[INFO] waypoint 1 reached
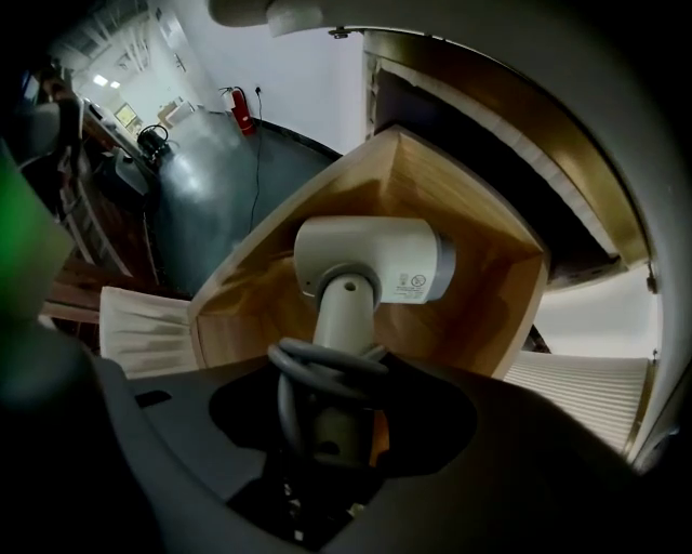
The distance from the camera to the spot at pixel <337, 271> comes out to 122 millimeters.
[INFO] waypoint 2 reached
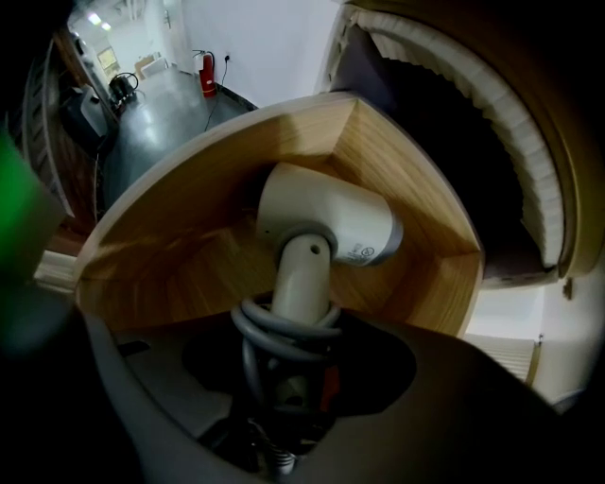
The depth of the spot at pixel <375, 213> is 112 millimeters.
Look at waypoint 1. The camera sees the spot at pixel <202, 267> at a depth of 840 millimeters.
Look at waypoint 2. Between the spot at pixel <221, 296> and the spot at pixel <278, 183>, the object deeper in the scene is the spot at pixel <221, 296>.
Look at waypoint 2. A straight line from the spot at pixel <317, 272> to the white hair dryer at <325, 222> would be 38 millimeters long.
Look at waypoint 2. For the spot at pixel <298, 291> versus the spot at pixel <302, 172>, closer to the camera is the spot at pixel <298, 291>.
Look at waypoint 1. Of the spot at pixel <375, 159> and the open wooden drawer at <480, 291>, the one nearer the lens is the spot at pixel <375, 159>.
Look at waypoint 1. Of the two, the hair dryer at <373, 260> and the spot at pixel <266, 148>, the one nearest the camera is the hair dryer at <373, 260>.
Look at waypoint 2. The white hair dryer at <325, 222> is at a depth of 109 millimeters.
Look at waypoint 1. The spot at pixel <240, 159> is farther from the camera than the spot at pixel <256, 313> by 889 millimeters.
